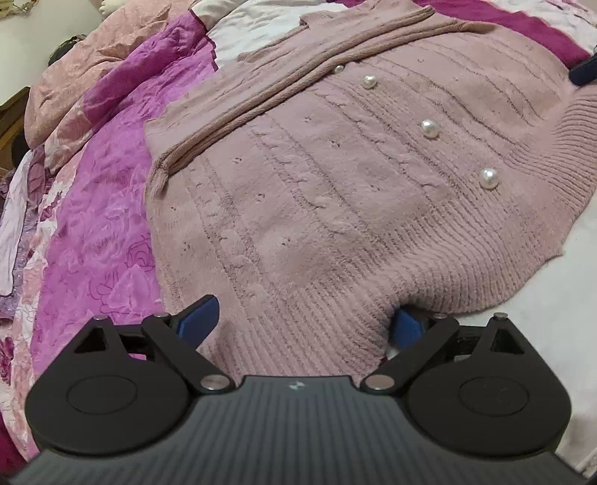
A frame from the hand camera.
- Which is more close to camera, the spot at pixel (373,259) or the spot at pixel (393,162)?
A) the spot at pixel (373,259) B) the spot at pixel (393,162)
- A)
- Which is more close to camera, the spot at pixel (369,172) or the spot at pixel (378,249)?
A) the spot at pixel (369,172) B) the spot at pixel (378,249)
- B)
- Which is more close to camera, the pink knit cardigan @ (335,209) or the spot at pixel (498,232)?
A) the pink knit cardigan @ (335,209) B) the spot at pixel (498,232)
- B)
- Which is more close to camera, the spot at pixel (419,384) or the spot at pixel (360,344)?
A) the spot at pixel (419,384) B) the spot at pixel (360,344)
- A)
